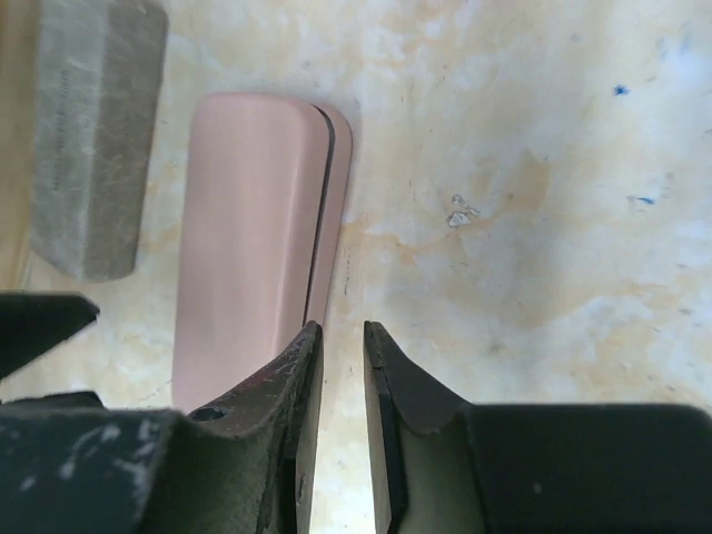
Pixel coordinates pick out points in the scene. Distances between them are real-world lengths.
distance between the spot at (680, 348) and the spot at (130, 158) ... 10.6 in
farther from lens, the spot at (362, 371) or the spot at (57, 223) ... the spot at (57, 223)
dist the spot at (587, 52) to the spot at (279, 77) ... 5.0 in
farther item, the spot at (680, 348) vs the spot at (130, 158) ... the spot at (130, 158)
